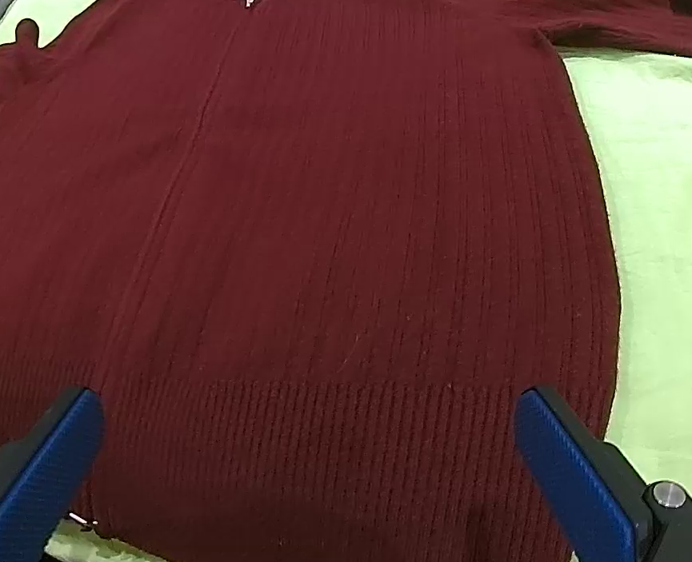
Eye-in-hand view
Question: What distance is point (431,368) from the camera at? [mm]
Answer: 191 mm or so.

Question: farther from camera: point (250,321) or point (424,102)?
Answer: Probably point (424,102).

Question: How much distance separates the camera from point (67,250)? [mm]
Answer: About 266 mm from the camera.

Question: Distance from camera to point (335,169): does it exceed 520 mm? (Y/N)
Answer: N

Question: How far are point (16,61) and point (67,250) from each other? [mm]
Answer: They're about 307 mm apart.

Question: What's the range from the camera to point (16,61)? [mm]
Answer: It's about 397 mm away.

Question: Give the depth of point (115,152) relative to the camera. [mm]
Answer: Depth: 308 mm.

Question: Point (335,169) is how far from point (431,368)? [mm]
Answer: About 129 mm.

